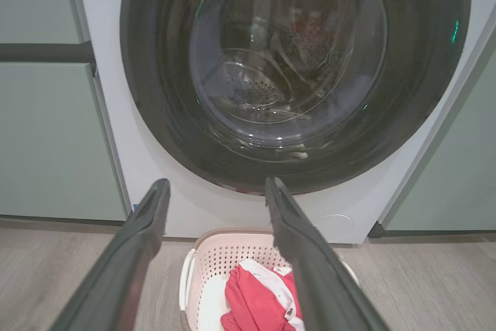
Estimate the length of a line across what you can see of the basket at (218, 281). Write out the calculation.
Real size ≈ 24.2 cm
Edges: (182, 327), (261, 230)
Size in pixels = √((261 − 182)² + (327 − 230)²) = 125 px
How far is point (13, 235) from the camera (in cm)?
69.9
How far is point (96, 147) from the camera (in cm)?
49.4
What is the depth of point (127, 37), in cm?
34.0
